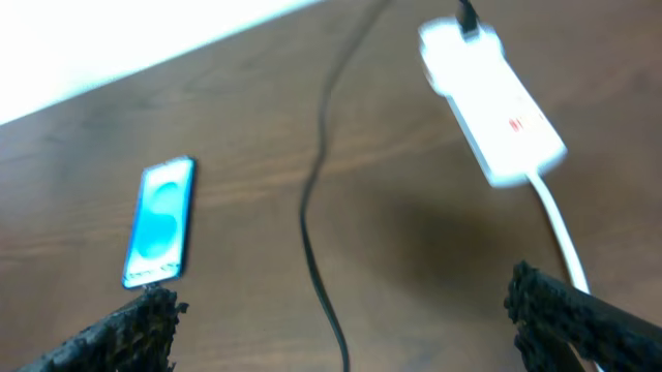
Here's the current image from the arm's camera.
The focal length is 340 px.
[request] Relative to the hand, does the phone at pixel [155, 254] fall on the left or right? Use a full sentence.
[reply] Compared with the jaws, the phone is off to the left.
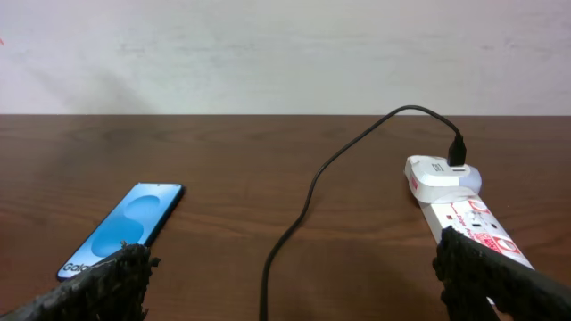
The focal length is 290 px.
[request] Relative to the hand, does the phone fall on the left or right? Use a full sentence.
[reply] Compared with the jaws, the phone is off to the left.
